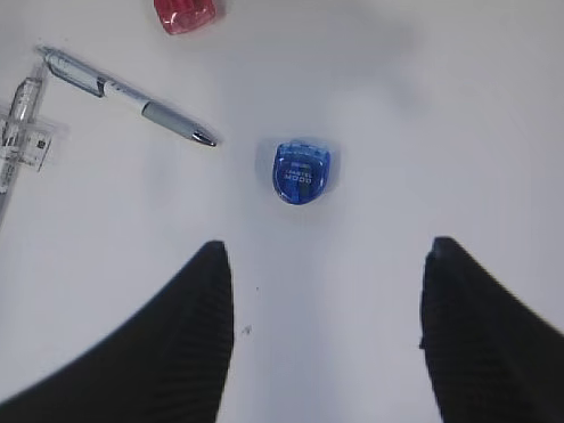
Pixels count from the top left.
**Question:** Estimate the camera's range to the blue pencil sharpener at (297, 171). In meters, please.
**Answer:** Somewhere near 0.371 m.

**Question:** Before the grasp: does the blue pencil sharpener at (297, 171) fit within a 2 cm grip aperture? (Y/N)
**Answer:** N

